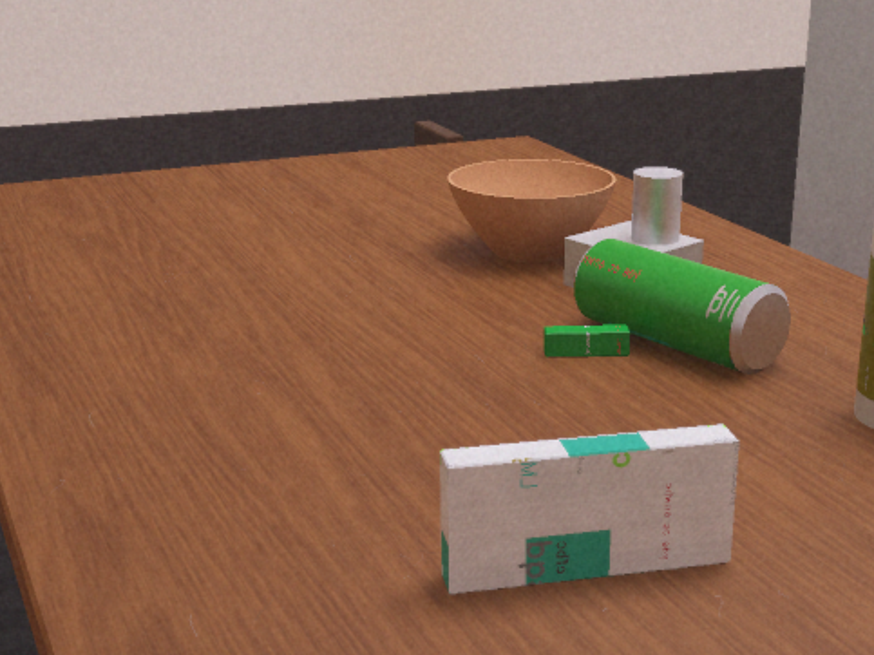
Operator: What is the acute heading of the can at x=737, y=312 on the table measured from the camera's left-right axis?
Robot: ~51°
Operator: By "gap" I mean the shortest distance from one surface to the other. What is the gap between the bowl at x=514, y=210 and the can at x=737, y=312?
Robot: ~85 millimetres
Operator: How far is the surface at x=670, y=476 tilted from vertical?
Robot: ~0°
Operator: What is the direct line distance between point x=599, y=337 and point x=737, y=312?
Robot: ~88 millimetres
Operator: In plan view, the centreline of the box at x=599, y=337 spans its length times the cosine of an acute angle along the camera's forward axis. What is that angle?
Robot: ~89°
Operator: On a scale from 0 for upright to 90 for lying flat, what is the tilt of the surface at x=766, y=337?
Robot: ~0°
